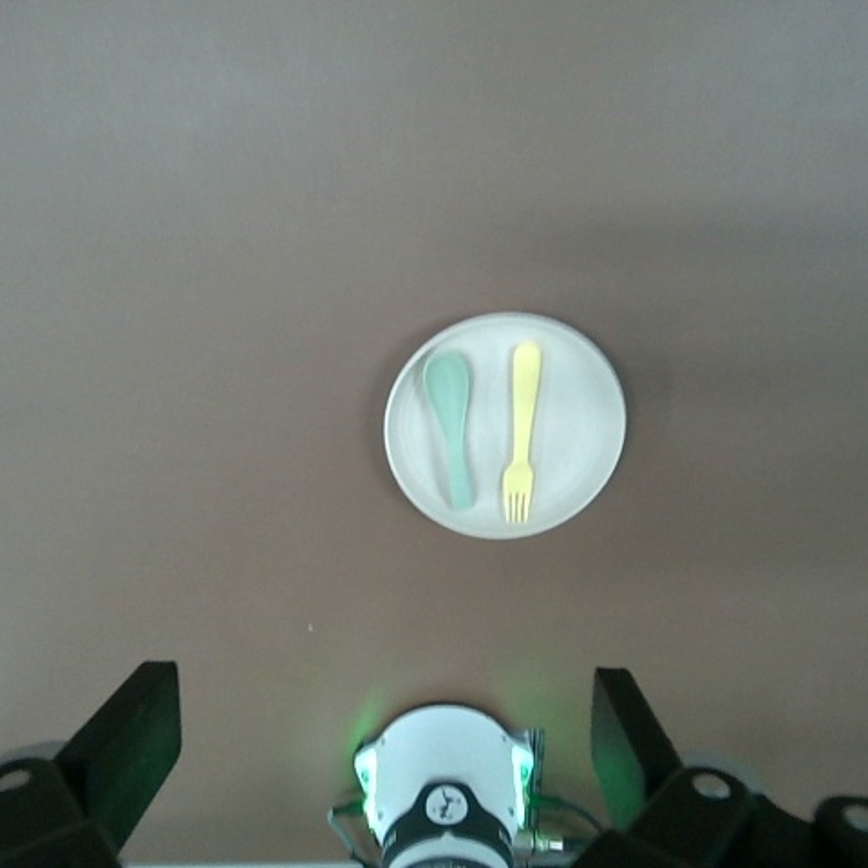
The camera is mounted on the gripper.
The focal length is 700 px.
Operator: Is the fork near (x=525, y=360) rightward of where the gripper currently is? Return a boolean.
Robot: True
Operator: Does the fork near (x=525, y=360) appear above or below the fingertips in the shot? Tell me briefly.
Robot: The fork near (x=525, y=360) appears above the fingertips in the shot.
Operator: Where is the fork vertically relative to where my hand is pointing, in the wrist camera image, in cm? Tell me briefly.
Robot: Target offset 9.2 centimeters up.
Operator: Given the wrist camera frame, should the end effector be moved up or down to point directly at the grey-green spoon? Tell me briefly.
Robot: Move the hand up.
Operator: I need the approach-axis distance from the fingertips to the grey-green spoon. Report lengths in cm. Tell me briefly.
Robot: Looks like 42.0 centimeters.
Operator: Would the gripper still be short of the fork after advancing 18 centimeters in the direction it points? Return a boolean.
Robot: True
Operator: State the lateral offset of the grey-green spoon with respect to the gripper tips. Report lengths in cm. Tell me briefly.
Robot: Probably 2.0 centimeters to the right.
